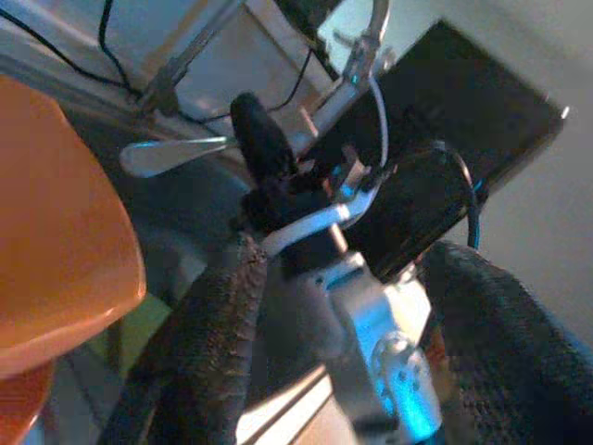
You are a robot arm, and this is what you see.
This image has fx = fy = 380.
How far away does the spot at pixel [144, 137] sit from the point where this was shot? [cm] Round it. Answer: 48
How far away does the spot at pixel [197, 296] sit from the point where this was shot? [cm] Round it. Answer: 7
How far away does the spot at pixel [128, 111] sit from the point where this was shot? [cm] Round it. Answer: 48
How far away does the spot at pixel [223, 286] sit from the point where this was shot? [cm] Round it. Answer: 8
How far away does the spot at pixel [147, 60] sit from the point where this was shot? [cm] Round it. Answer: 52
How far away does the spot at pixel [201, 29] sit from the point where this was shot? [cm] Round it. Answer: 52
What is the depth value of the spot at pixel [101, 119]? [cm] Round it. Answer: 42
